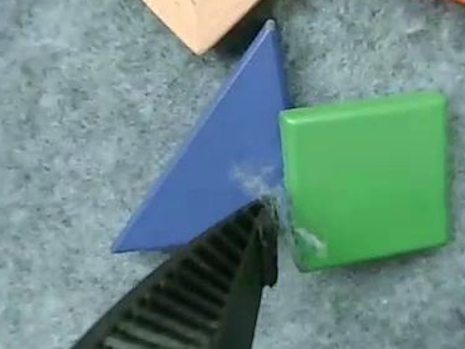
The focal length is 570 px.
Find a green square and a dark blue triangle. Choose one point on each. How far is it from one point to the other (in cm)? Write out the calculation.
Green square: pixel (366, 178), depth ≈ 12.1 cm
Dark blue triangle: pixel (221, 159), depth ≈ 12.7 cm
Offset across the image ≈ 3.2 cm
Depth offset = 12.7 − 12.1 = 0.6 cm
Distance = √(offset across the image² + depth offset²) = √(3.2² + 0.6²) = 3.3 cm
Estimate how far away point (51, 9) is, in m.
0.129
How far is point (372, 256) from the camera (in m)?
0.126
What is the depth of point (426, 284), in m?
0.141
